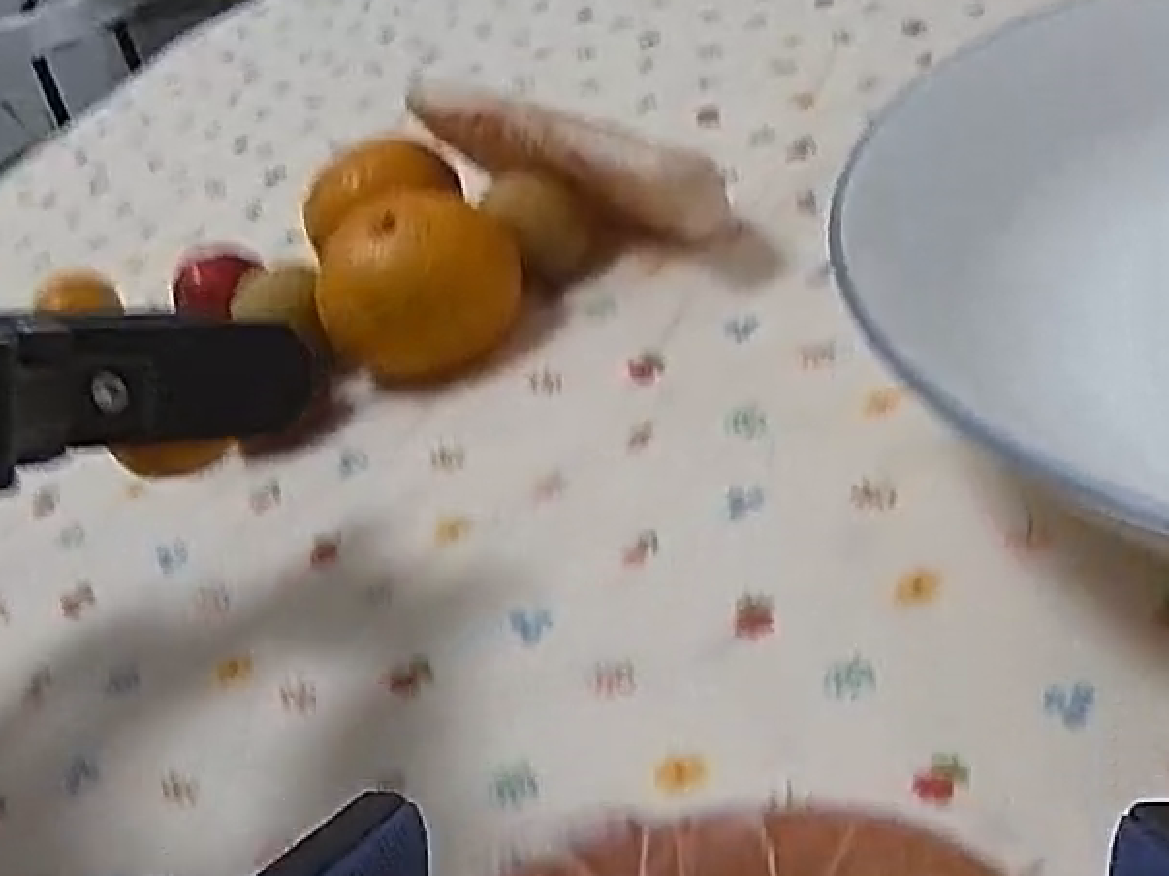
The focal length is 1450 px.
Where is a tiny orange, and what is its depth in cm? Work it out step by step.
Location: (369, 171)
Edge pixels: (302, 213), (441, 156)
Size in the image = √((441 - 302)² + (213 - 156)²) = 150 px
Real size ≈ 3.6 cm
Distance from the camera = focal length · real size / size in the image = 1450 · 3.6 / 150 = 34.8 cm
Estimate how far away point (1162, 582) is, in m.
0.212
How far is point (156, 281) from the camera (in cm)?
37.9
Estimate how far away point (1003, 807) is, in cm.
18.5
